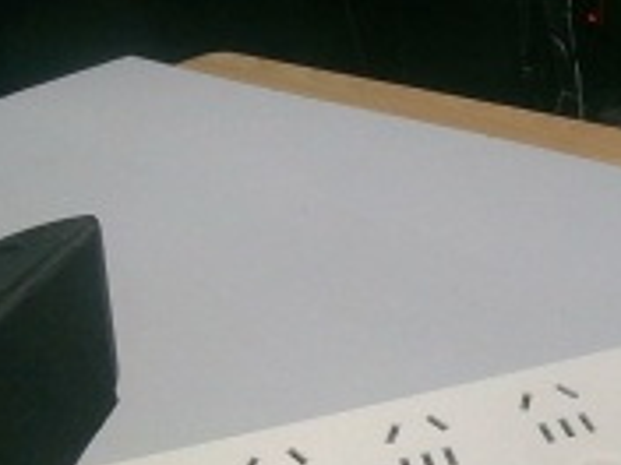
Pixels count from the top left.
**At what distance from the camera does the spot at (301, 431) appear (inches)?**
9.4

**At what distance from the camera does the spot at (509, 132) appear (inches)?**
20.5

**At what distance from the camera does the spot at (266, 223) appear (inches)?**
16.5

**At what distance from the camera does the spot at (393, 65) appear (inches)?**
68.6

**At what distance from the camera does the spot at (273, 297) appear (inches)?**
14.1

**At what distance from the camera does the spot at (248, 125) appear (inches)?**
21.9

